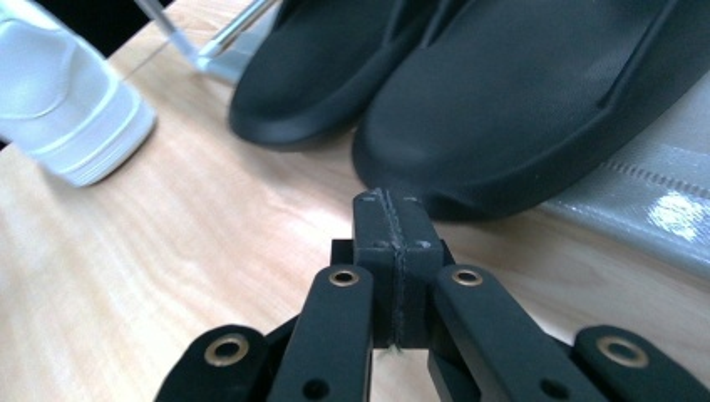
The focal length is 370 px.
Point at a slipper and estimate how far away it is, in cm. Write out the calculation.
Pixel: (531, 86)
Edges: (369, 109), (663, 109)
Size in the image = 663 - 369 = 294 px
Real size ≈ 10.5 cm
Distance from the camera = focal length · real size / size in the image = 370 · 10.5 / 294 = 13.2 cm
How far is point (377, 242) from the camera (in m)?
0.080
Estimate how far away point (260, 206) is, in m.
0.196
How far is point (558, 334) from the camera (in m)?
0.119
